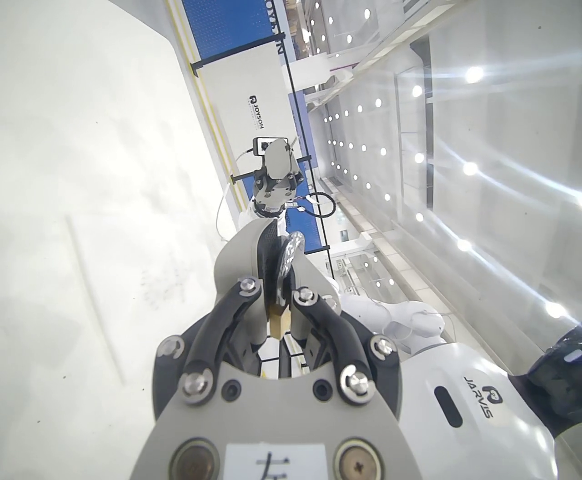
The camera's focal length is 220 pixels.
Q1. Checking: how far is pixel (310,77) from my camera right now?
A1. about 548.5 centimetres

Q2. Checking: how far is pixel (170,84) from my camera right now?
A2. about 49.0 centimetres

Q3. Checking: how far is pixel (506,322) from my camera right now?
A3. about 371.8 centimetres

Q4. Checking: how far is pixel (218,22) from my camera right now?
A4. about 230.5 centimetres

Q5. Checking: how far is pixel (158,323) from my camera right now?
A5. about 30.9 centimetres

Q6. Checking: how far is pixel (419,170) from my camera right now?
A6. about 489.9 centimetres

